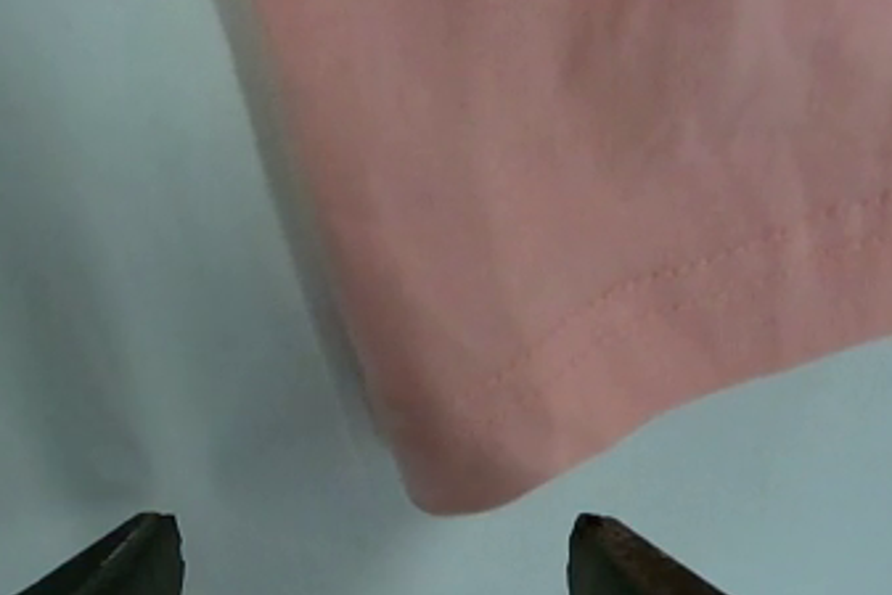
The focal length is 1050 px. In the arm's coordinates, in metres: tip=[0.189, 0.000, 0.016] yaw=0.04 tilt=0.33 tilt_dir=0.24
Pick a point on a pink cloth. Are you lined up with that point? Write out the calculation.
Pink cloth: pixel (705, 75)
Spot straight below the gripper: (336, 454)
Offset right in the picture: about 0.051 m
Offset up in the picture: about 0.055 m
Picture right, in the arm's axes = (cos(yaw), sin(yaw)) = (cos(0.04), sin(0.04)) = (0.999, 0.040)
Picture up, in the arm's axes = (-sin(yaw), cos(yaw)) = (-0.040, 0.999)
Move = offset right * picture right + offset up * picture up = 0.051 * (0.999, 0.040) + 0.055 * (-0.040, 0.999) = (0.049, 0.057) m
New position = tip + move = (0.189, 0.000) + (0.049, 0.057) = (0.238, 0.057) m
Length of the move = sqrt(0.049^2 + 0.057^2) = 0.075 m
Lined up (within 0.02 m)? 0.075 >= 0.02, so no
